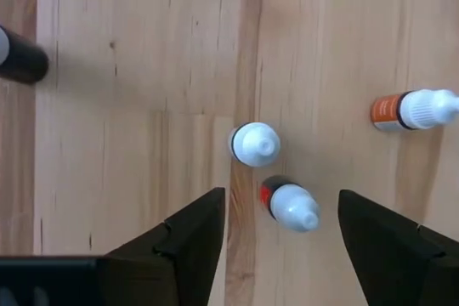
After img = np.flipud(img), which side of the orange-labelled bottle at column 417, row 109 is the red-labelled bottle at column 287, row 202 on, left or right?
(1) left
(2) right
(1) left
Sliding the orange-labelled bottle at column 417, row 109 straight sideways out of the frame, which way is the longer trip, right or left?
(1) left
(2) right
(1) left
